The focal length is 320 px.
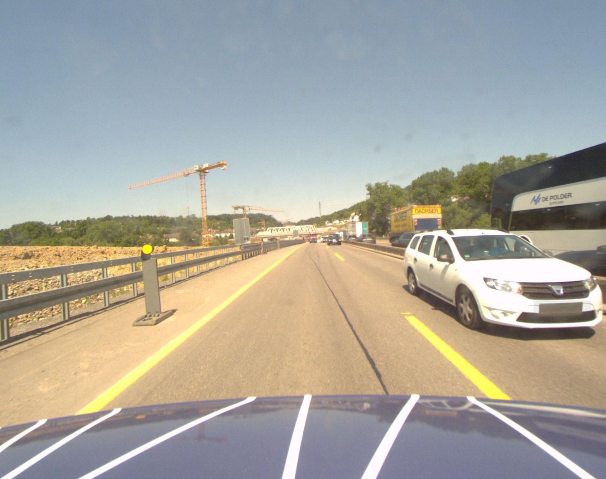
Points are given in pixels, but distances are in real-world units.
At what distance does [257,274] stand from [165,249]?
1729cm

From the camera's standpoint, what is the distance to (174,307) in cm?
799

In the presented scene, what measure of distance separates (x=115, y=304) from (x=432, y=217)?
2463cm

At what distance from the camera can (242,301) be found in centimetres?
816

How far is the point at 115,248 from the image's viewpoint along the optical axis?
22.3 metres

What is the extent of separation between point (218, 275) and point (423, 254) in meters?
9.80

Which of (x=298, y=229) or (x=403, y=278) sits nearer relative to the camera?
(x=403, y=278)

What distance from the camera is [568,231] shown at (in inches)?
414

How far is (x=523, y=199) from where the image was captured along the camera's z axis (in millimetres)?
12549

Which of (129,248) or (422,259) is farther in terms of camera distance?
(129,248)

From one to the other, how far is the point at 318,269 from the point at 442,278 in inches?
349

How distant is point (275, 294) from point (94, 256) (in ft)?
47.9

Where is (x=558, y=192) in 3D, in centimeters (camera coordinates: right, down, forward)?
(884, -162, 1077)

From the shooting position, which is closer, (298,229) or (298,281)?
(298,281)

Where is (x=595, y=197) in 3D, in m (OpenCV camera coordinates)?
(8.79, -1.27, 9.37)

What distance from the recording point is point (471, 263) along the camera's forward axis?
6201 millimetres

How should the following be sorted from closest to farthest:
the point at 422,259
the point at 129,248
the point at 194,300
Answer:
the point at 422,259 < the point at 194,300 < the point at 129,248

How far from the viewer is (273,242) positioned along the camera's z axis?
1439 inches

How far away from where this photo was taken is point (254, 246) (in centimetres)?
2592

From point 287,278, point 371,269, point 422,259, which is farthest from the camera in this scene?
point 371,269

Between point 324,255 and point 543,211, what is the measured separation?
14713mm

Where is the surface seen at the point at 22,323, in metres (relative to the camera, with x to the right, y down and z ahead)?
(-4.66, 1.39, 5.38)

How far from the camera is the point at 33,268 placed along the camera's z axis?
13688 mm
